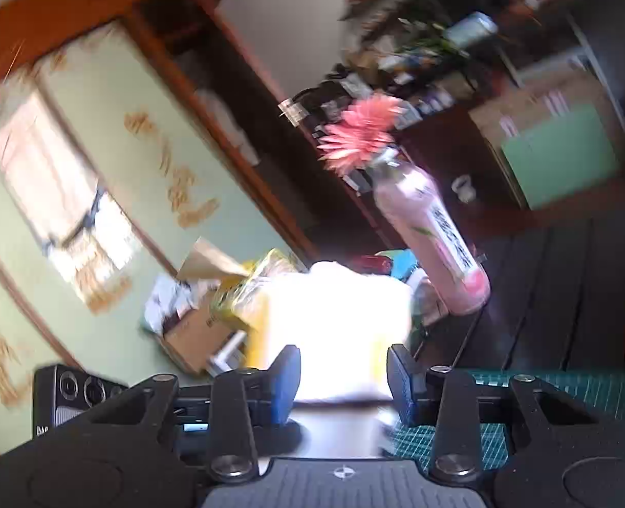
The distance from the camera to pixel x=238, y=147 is 205 cm.
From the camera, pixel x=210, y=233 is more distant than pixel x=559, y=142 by 67 cm.
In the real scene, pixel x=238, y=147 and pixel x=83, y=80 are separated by 97 cm, point to point.
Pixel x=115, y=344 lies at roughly 153 cm from the camera.
